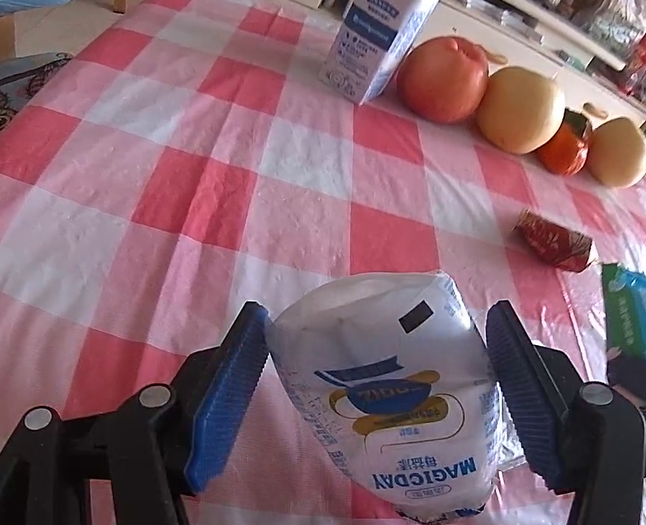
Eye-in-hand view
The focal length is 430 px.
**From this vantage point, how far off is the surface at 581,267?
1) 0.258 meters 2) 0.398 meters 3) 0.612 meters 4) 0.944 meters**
1)

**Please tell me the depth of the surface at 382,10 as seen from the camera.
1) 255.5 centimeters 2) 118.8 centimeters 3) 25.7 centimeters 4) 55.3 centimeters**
3)

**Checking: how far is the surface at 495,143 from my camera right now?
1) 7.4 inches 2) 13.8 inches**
2)

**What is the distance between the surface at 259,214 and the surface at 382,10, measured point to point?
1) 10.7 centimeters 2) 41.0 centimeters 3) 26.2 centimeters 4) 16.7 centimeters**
4)

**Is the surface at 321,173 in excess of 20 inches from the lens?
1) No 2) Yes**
1)

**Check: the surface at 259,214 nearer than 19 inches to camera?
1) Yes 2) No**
1)

